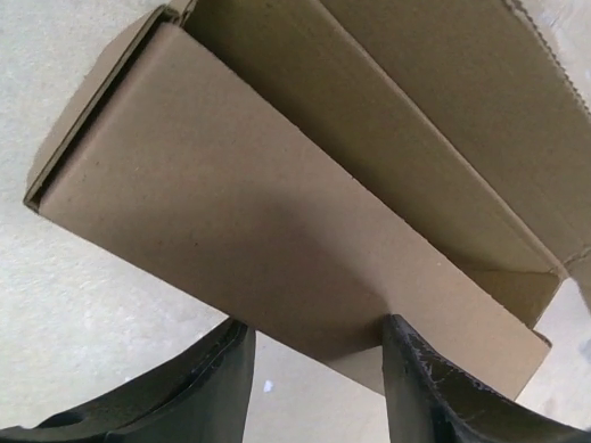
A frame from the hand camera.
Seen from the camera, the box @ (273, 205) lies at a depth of 120 mm.
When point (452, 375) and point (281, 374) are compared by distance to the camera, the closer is point (452, 375).
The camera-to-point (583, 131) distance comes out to 112 mm.
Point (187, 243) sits 115 mm from the camera.
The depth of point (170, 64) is 101 mm.
